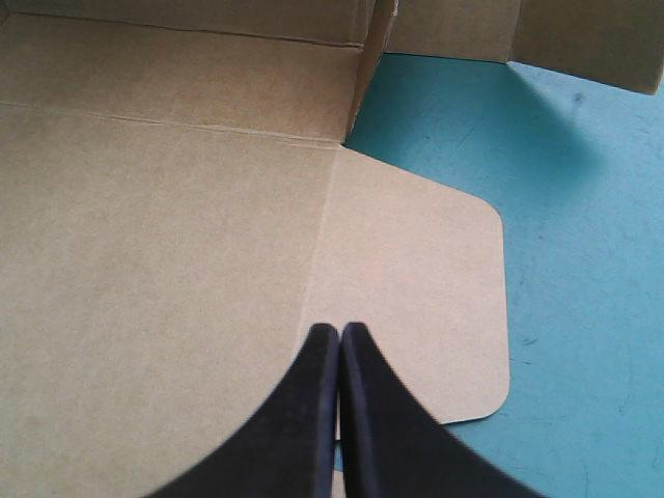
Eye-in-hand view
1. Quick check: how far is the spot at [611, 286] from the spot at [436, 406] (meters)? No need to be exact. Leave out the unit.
0.11
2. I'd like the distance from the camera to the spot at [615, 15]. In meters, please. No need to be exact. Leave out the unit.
0.30
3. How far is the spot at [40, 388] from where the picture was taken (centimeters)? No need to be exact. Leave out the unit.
23
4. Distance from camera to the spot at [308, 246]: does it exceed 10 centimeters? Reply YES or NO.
YES.
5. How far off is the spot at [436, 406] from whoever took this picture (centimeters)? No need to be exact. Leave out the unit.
23
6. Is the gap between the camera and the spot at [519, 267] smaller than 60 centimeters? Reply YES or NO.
YES.
